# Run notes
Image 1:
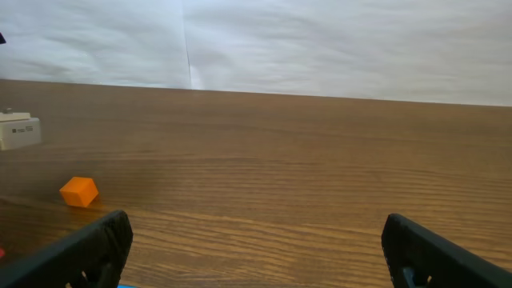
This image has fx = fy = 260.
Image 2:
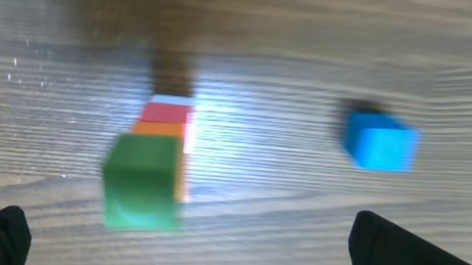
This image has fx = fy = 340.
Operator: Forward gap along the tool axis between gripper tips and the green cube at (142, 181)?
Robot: 16 mm
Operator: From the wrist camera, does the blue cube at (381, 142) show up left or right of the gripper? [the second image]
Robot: Right
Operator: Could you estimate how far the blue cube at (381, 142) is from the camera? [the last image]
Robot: 186 mm
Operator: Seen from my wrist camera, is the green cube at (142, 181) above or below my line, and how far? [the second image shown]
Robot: 5 mm up
